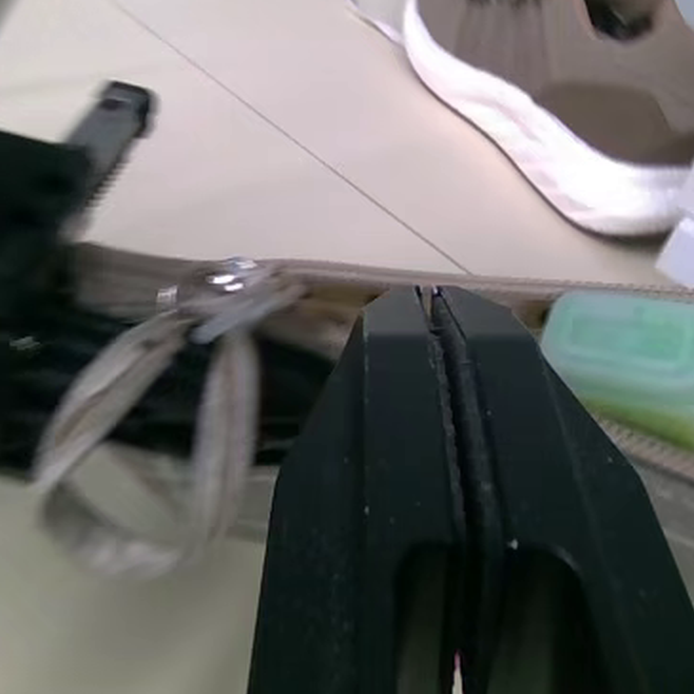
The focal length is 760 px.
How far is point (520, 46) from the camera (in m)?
0.411
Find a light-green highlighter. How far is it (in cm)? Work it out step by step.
Pixel: (645, 364)
Opposite edges: (642, 433), (691, 305)
Size in pixels = sqrt((691 - 642)**2 + (433 - 305)**2) = 137 px
Actual size ~ 2.0 cm
Distance = focal length * actual size / size in pixels = 760 * 2.0 / 137 = 11.1 cm
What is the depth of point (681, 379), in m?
0.108
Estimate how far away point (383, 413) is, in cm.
6.6
